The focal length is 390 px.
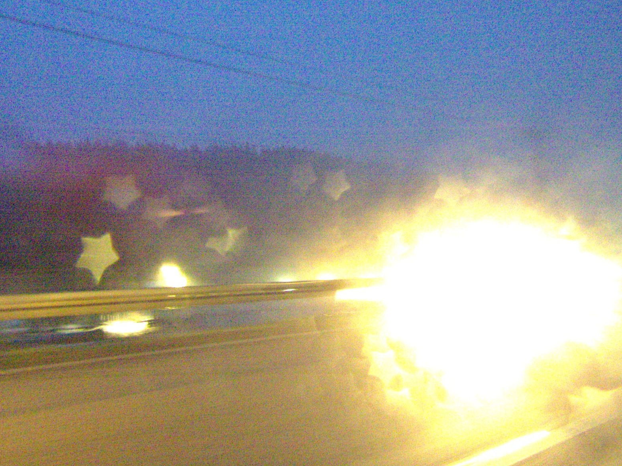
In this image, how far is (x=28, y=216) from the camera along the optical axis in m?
21.1

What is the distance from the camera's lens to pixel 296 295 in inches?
279

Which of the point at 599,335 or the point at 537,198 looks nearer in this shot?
the point at 599,335

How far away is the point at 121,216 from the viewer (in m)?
21.7

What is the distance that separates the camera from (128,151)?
21896 mm

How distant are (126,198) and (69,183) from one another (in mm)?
2834

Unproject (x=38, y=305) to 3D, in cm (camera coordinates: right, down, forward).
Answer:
(-358, 91, 492)

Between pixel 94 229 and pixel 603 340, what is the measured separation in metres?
22.5

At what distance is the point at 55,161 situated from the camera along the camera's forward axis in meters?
18.7

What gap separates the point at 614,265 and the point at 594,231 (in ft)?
2.17

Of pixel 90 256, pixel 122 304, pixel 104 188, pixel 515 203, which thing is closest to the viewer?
pixel 122 304

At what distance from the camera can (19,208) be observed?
22.0 metres

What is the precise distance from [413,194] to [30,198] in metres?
22.6

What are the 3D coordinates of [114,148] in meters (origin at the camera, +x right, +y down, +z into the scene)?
(-10.74, -4.44, 20.78)

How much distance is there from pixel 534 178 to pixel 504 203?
11.5m

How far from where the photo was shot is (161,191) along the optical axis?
21922mm

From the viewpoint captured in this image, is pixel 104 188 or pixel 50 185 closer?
pixel 104 188

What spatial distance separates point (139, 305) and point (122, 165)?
59.4 feet

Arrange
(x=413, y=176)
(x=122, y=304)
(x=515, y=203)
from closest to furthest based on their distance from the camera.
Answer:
(x=122, y=304), (x=515, y=203), (x=413, y=176)

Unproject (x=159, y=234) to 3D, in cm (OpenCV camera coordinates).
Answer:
(-839, 12, 2114)

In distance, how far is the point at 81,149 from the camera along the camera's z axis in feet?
69.6

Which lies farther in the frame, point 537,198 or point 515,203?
point 537,198

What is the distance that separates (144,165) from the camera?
21.0m
